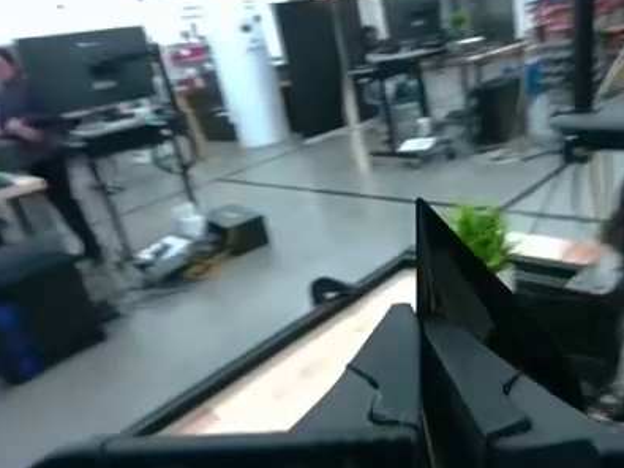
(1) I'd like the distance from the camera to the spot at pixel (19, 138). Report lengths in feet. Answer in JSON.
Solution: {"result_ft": 10}
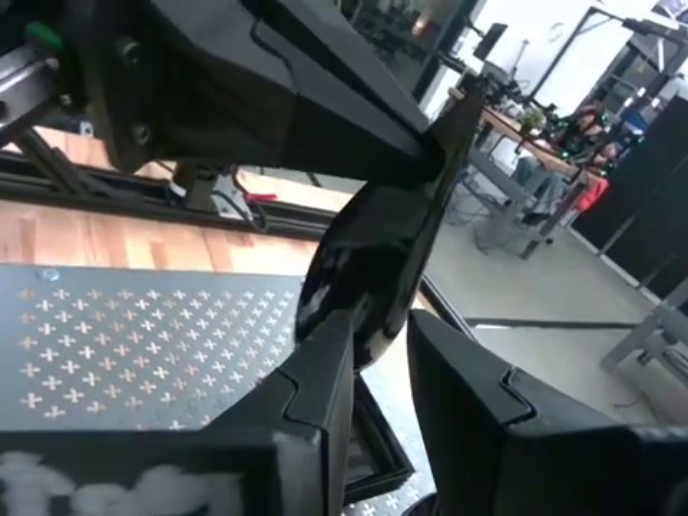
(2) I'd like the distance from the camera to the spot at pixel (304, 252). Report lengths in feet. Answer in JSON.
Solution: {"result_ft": 2}
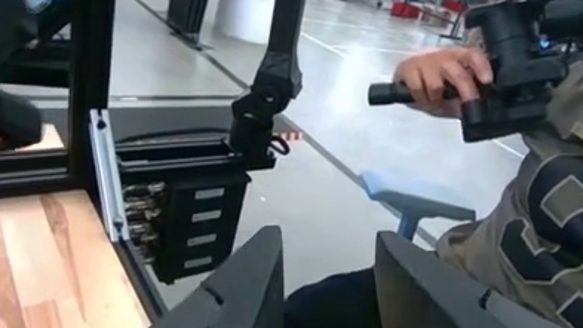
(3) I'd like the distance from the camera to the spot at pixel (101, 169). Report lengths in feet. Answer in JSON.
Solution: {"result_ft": 2}
